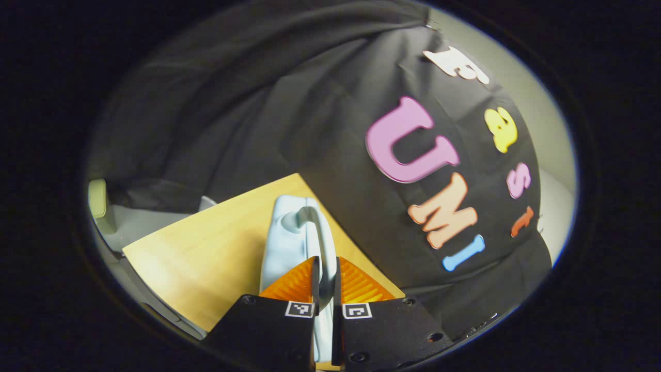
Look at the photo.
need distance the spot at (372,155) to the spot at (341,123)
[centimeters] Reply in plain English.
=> Around 18.8 cm, point to point.
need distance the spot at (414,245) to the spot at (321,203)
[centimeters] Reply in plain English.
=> Around 50.7 cm, point to point.
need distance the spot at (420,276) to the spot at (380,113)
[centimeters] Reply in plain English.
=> Around 96.1 cm, point to point.
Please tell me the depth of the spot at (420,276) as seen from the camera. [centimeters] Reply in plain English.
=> About 72.3 cm from the camera.
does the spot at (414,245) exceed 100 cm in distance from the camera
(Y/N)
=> N
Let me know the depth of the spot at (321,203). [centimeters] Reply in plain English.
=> Estimated at 76.4 cm.
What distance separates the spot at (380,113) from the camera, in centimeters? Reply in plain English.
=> 53.8 cm or so.
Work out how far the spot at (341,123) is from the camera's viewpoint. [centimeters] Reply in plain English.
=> Looks like 59.9 cm.
